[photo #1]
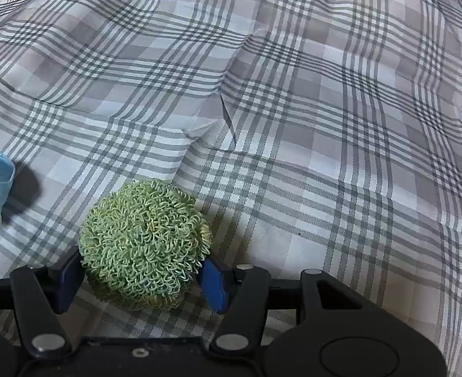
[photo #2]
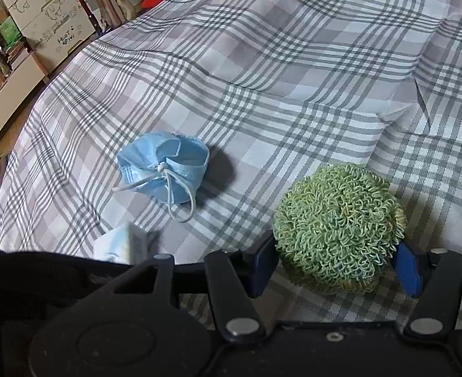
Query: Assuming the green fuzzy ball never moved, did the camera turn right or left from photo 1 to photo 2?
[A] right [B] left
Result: [B] left
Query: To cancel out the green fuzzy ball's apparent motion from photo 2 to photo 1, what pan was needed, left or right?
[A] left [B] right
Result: [A] left
